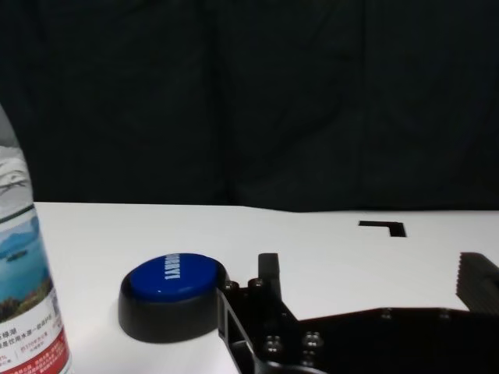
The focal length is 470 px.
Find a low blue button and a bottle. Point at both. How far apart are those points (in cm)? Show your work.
Low blue button: pixel (177, 276), depth ≈ 33.6 cm
Bottle: pixel (33, 344), depth ≈ 22.8 cm
Difference in the image plane ≈ 5.2 cm
Depth difference = 33.6 - 22.8 = 10.8 cm
Distance = √(difference in the image plane² + depth difference²) = √(5.2² + 10.8²) = 12.0 cm
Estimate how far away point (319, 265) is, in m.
0.426
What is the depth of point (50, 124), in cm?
59.2
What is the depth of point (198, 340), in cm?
32.4
